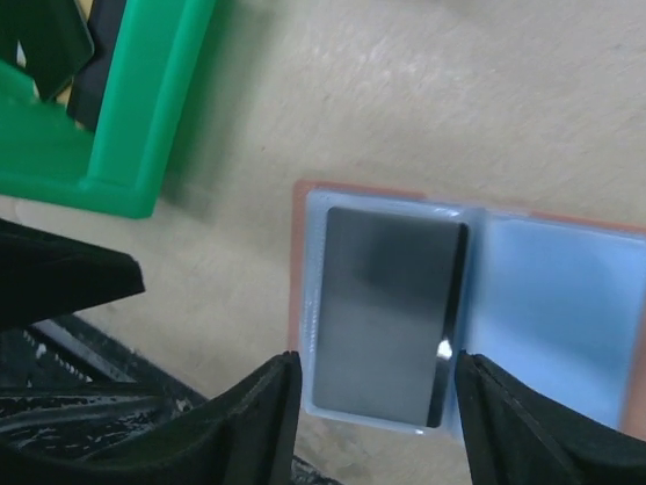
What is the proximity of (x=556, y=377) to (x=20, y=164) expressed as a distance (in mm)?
233

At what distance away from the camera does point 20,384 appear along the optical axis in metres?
0.361

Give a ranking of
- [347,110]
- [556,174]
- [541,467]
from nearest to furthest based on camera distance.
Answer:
1. [541,467]
2. [556,174]
3. [347,110]

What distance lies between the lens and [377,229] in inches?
7.55

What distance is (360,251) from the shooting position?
0.195 meters

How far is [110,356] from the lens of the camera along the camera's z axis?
0.318 m

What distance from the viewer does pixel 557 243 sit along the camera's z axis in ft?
0.552

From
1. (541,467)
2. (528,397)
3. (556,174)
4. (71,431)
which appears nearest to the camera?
(541,467)

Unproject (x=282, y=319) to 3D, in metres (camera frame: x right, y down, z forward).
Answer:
(-0.019, 0.038, 0.252)

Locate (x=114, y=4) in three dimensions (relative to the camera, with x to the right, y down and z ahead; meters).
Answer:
(-0.098, -0.113, 0.254)

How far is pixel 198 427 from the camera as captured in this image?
0.292 feet

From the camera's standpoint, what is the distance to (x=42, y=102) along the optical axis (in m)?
0.292

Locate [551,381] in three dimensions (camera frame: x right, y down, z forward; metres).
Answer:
(0.085, 0.052, 0.176)

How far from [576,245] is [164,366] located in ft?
0.762

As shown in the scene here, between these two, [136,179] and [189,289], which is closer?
[136,179]

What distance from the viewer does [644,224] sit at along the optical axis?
0.549ft

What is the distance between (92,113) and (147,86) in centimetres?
7.3

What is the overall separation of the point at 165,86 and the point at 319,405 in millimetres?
147

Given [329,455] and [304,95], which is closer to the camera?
[304,95]

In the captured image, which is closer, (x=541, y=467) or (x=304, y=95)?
(x=541, y=467)

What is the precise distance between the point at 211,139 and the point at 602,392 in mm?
204

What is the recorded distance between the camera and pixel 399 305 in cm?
19.4

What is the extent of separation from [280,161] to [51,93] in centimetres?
13.7
